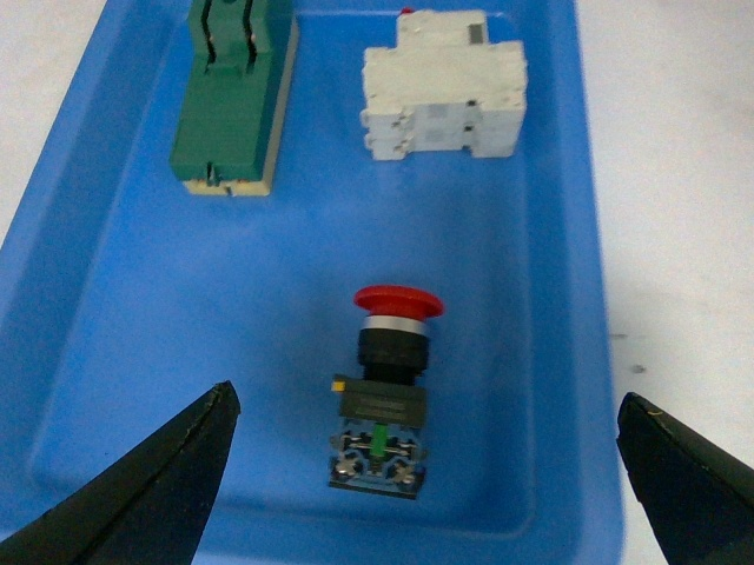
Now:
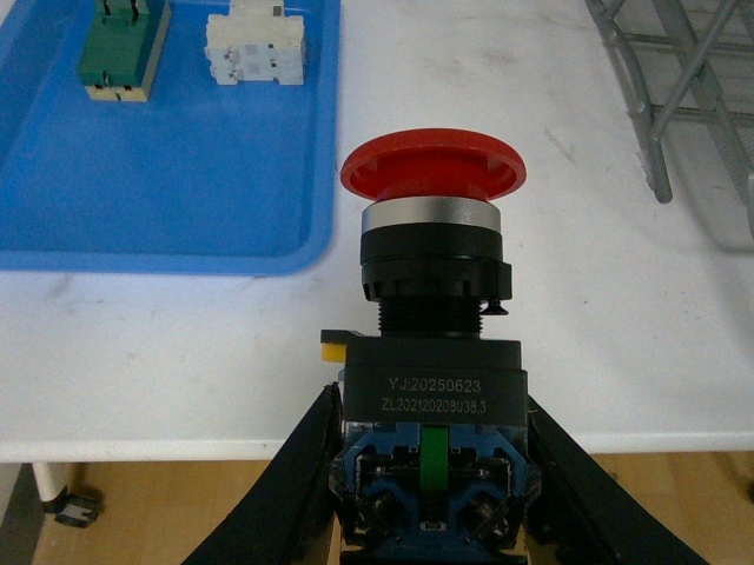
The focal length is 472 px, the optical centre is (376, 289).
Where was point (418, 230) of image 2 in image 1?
moved
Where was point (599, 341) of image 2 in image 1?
out of view
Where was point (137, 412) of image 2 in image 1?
out of view
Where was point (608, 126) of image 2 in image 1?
out of view
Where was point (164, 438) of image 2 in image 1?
out of view
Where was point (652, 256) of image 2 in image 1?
out of view
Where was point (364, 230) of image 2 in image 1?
moved
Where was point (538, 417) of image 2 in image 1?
on the gripper
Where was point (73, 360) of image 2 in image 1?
out of view
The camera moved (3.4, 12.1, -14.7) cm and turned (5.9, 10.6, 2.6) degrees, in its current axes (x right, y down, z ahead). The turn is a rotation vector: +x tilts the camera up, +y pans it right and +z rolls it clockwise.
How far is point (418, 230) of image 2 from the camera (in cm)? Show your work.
Match in image 1: it moved, so can't triangulate
Estimated depth ≈ 8.0 cm
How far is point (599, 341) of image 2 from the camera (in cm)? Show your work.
Match in image 1: out of view, so can't triangulate
Estimated depth ≈ 32.1 cm
